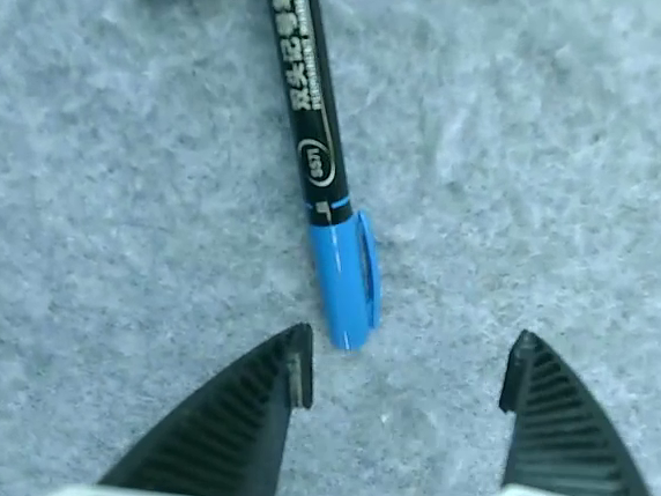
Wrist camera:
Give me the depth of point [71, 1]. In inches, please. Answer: 4.7
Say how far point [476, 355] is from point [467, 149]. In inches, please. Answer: 2.4
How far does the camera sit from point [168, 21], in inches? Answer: 4.8
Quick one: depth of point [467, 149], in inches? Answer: 5.0
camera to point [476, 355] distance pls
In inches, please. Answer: 5.9
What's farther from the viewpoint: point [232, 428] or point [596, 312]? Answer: point [596, 312]
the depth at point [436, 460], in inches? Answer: 6.4
